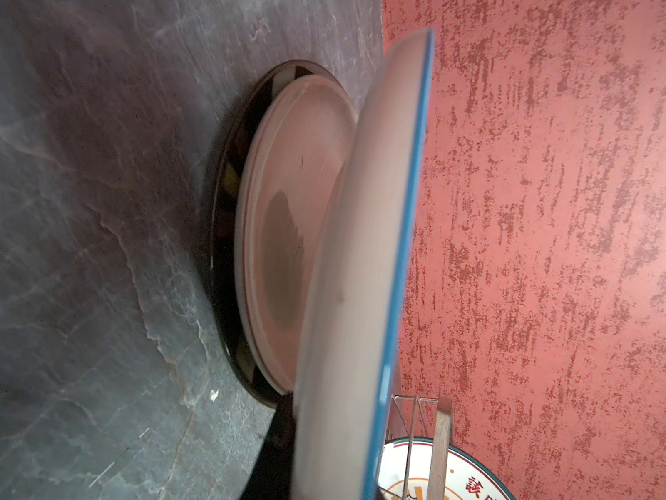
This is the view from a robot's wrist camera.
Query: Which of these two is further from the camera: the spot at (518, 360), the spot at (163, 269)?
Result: The spot at (518, 360).
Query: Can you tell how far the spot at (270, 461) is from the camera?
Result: 2.3 in.
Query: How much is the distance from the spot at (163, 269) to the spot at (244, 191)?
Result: 2.0 in.
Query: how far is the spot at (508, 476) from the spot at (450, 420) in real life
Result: 21.6 in.
